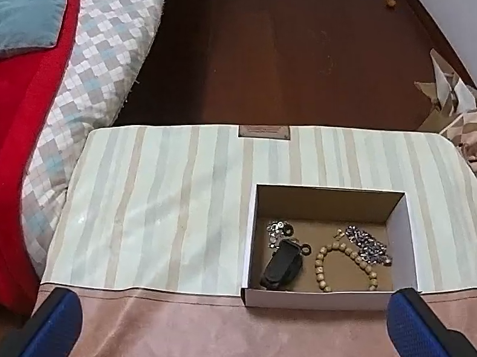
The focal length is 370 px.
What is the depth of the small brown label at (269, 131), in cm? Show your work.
Physical span ≈ 7.3 cm
Opposite edges: (238, 130), (289, 133)
Span in pixels = sqrt((289 - 238)^2 + (133 - 130)^2) = 51 px
Distance = focal length * physical span / span in pixels = 370 * 7.3 / 51 = 53.0 cm
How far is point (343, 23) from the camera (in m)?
1.457
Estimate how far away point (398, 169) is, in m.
0.484
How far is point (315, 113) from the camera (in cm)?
116.2
